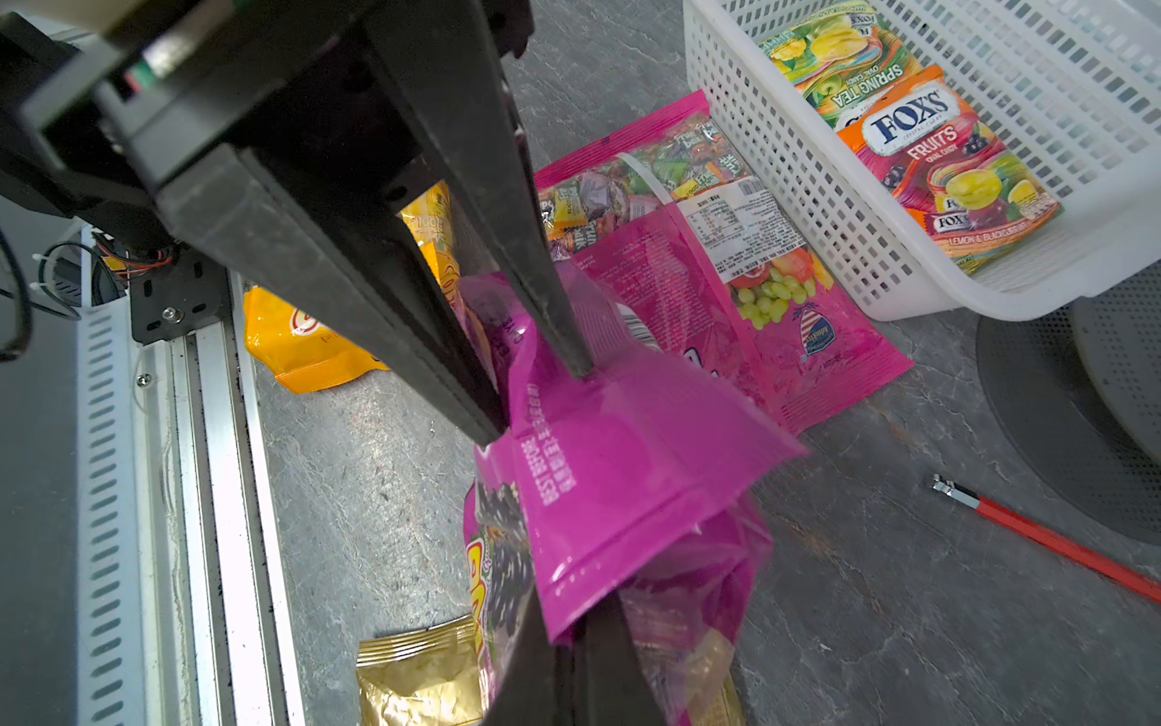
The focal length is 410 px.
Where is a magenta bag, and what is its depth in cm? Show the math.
Position in the image: (711, 265)
Edges: (601, 139), (820, 421)
Span in the image = sqrt((820 - 601)**2 + (421 - 139)**2) = 357 px
Real span ~ 27.0 cm
Distance = focal length * real span / span in the image = 410 * 27.0 / 357 = 31.0 cm
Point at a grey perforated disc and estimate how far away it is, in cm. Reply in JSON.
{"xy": [1010, 351], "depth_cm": 30.9}
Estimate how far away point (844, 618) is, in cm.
25.7
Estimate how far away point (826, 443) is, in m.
0.29
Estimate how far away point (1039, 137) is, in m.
0.34
